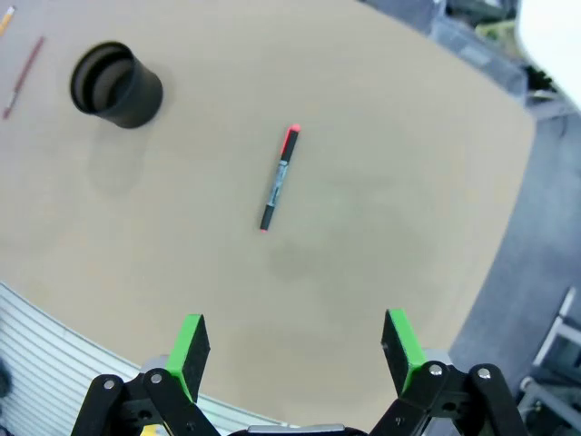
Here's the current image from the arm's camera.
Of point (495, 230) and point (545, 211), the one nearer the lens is point (495, 230).
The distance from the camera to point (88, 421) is 7.0 centimetres.
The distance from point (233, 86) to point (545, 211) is 181.7 centimetres.
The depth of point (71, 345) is 54.1 centimetres.
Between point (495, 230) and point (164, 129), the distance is 47.9 centimetres.
